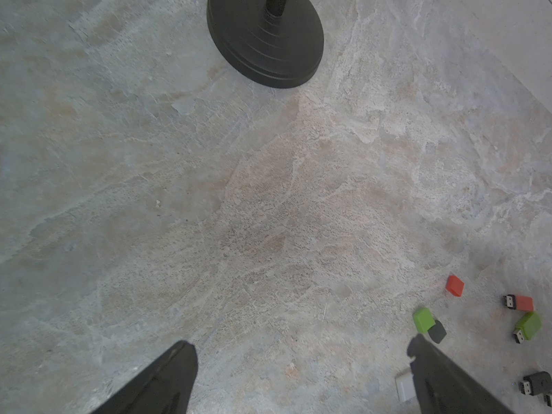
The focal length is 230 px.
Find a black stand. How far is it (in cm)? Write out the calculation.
Location: (266, 36)
Endpoints: (215, 44), (323, 44)
Size in the image = 323 − 215 = 108 px
True size ≈ 10.4 cm
Depth = focal length × true size / size in the image = 230 × 10.4 / 108 = 22.1 cm
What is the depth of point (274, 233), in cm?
19.4
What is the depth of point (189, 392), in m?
0.088
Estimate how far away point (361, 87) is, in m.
0.260
